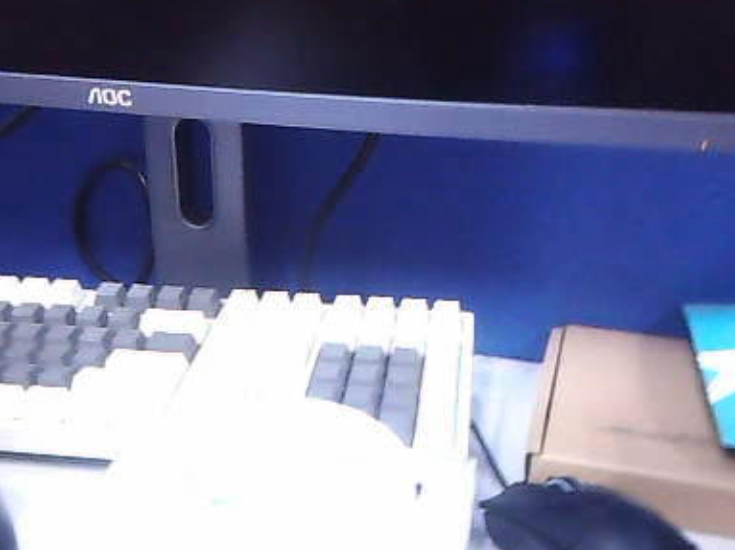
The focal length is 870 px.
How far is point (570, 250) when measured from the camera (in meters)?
0.544

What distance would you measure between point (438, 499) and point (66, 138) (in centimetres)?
39.2

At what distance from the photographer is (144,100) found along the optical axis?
44.0 cm

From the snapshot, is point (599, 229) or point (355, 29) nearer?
point (355, 29)

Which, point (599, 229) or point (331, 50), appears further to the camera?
point (599, 229)

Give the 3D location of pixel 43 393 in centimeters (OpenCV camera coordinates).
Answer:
(-16.2, 5.9, 43.0)

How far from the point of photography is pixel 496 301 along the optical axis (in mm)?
568

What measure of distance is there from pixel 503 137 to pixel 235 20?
137 mm

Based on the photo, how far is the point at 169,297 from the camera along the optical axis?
0.508 metres

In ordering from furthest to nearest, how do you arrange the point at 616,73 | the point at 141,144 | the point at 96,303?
the point at 141,144 > the point at 96,303 > the point at 616,73

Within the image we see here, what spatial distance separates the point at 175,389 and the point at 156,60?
16.3 centimetres

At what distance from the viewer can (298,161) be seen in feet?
1.833

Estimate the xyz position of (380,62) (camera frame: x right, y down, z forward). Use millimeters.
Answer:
(6, -97, 409)

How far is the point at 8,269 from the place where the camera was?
2.176 ft

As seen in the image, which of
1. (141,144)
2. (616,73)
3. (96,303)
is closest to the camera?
(616,73)

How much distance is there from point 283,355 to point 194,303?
76 mm

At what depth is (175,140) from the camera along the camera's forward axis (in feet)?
1.792

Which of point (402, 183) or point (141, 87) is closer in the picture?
point (141, 87)

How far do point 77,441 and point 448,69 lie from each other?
247 millimetres

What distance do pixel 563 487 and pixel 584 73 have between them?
180 millimetres

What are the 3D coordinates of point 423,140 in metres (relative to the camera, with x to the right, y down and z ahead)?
(0.034, -0.081, 0.538)

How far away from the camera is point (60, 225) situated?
640mm

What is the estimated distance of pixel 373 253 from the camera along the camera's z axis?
1.884 ft
